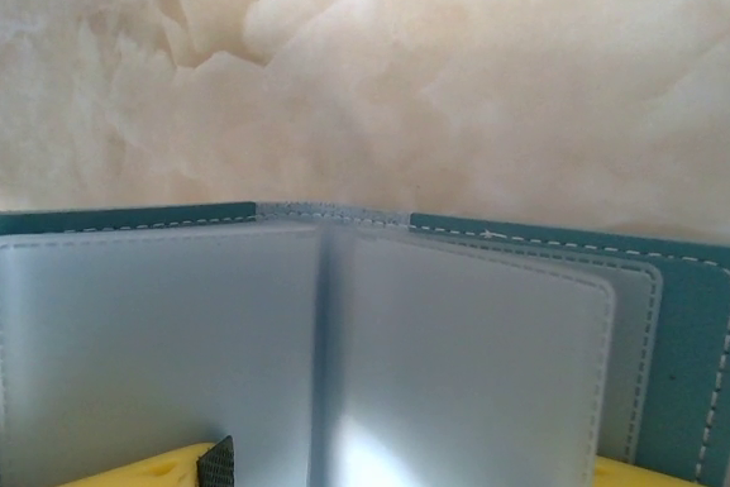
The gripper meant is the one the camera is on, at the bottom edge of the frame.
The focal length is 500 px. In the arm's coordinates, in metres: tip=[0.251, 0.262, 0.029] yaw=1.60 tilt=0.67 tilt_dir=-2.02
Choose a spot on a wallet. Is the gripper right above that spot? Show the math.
Wallet: pixel (418, 378)
Where the gripper would land: (375, 467)
Offset right in the image ≈ 0.011 m
Offset up in the image ≈ 0.021 m
Image right, in the arm's axes = (cos(yaw), sin(yaw)) = (cos(1.60), sin(1.60)) = (-0.029, 1.000)
Image up, in the arm's axes = (-sin(yaw), cos(yaw)) = (-1.000, -0.029)
Move = offset right × image right + offset up × image up = 0.011 × (-0.029, 1.000) + 0.021 × (-1.000, -0.029) = (-0.021, 0.010) m
New position = tip + move = (0.251, 0.262) + (-0.021, 0.010) = (0.230, 0.272) m
Length of the move = √((-0.021)² + 0.010²) = 0.023 m
Lined up (within 0.02 m)? 0.023 ≥ 0.02, so no
